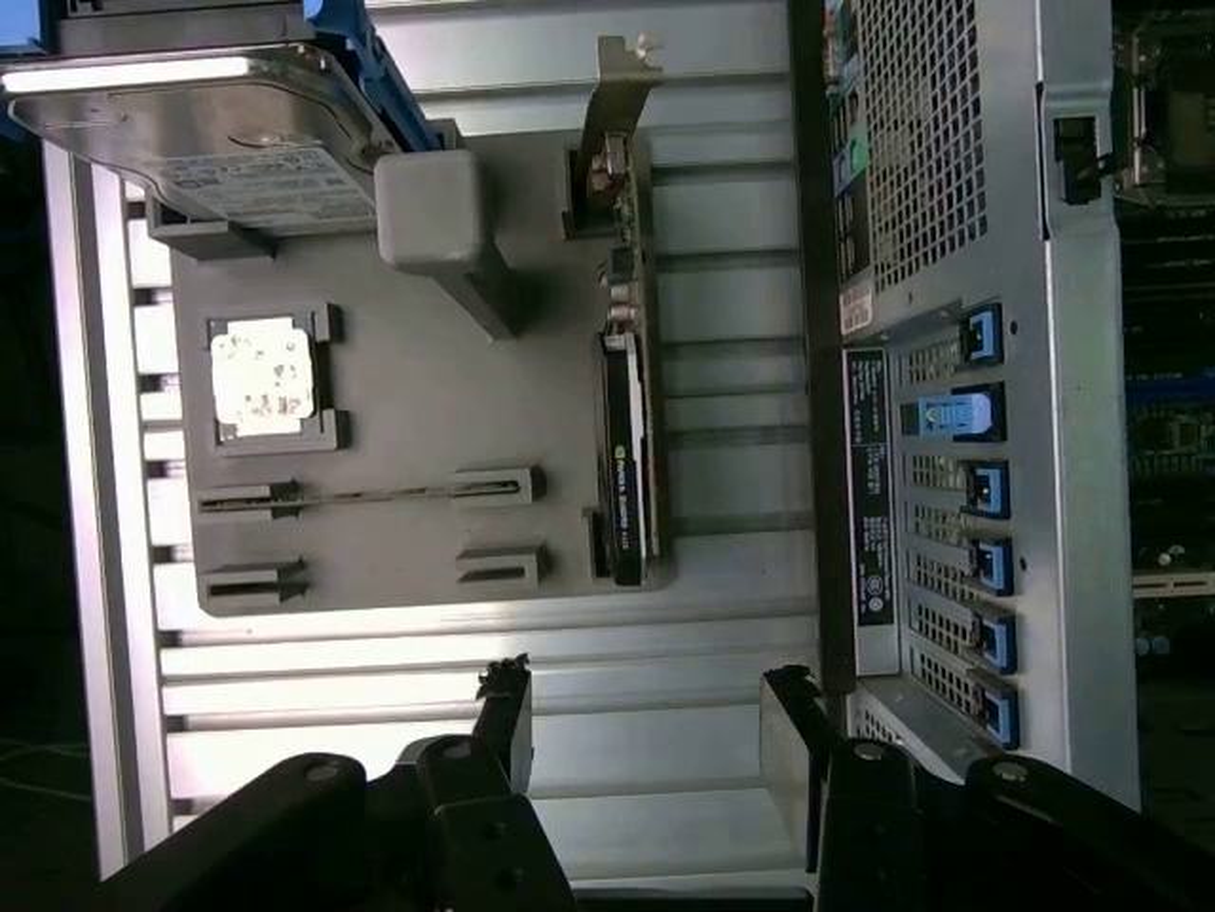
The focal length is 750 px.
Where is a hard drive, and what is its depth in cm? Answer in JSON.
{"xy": [262, 141], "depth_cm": 22.8}
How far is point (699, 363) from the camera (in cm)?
34.0
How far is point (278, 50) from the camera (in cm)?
18.6
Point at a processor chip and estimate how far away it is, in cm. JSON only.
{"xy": [262, 384], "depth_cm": 32.2}
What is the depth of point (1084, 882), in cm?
8.5
